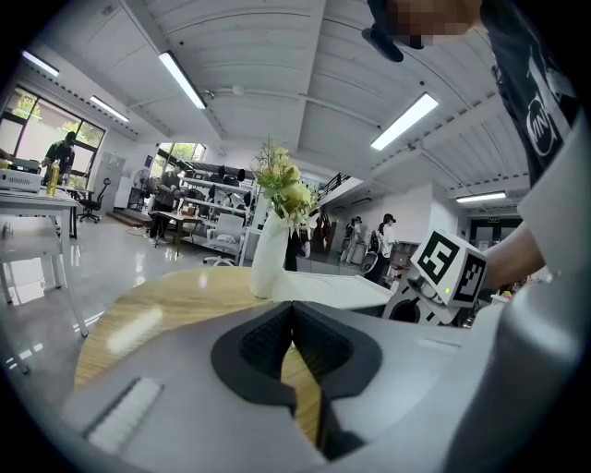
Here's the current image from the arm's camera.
1. Can you tell how far the spot at pixel [244, 190] is from the camera? Answer in m.
2.61 m
2. Give me the depth of the spot at pixel [191, 282]. Answer in m.
0.28 m
3. the spot at pixel [391, 200] vs the spot at pixel [282, 128], which is further away
The spot at pixel [391, 200]
4. In this picture, how far from the camera is the spot at pixel [407, 257]? Answer in m.
2.96 m
5. Distance from camera to the spot at pixel [306, 297]: does it exceed 0.4 m? Yes or no?
No
